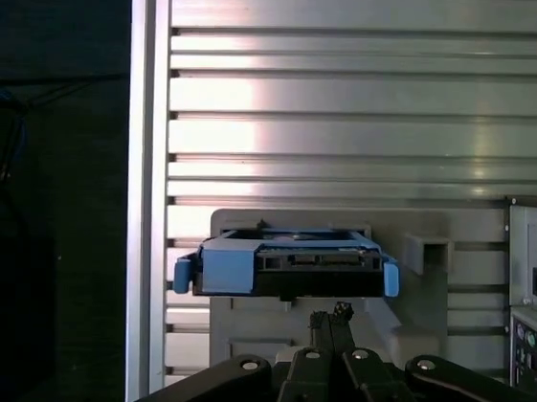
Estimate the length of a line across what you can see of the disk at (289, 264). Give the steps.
Real size: about 11.2 cm
Edge pixels: (176, 261), (398, 268)
Apparent size = sqrt((398 - 176)^2 + (268 - 261)^2) = 222 px
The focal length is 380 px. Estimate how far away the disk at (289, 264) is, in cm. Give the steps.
Distance = focal length * real size / apparent size = 380 * 11.2 / 222 = 19.2 cm
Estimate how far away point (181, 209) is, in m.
0.353
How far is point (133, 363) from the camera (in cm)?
34.9
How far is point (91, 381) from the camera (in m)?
1.146
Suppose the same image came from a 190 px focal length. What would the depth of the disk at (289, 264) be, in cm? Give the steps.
Distance = focal length * real size / apparent size = 190 * 11.2 / 222 = 9.6 cm
